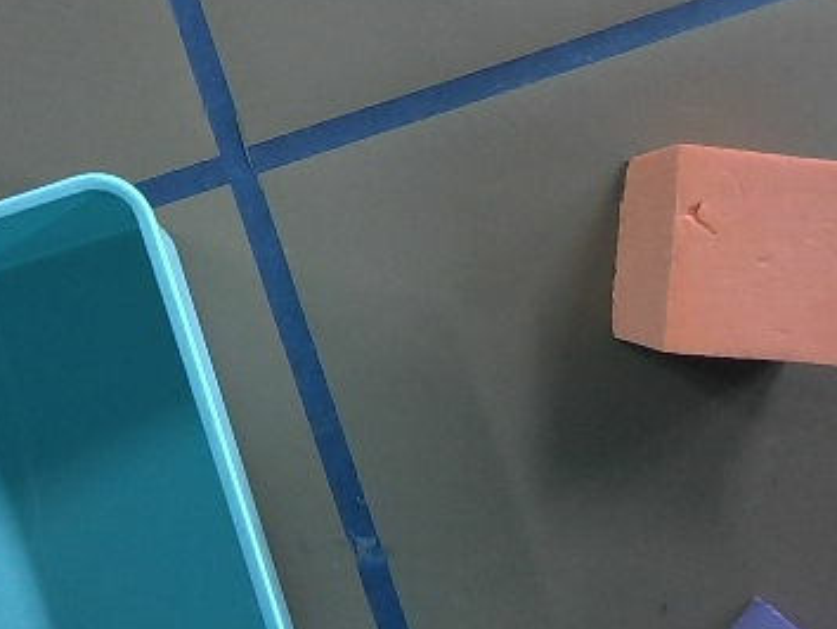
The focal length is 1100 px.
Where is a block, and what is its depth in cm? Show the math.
Location: (745, 247)
Opposite edges: (741, 356), (758, 151)
Apparent span = √((758 - 741)² + (356 - 151)²) = 206 px
Physical span ≈ 6.0 cm
Depth = focal length × physical span / apparent span = 1100 × 6.0 / 206 = 32.0 cm
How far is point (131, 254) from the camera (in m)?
0.37
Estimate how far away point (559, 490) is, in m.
0.37
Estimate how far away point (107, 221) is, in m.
0.33
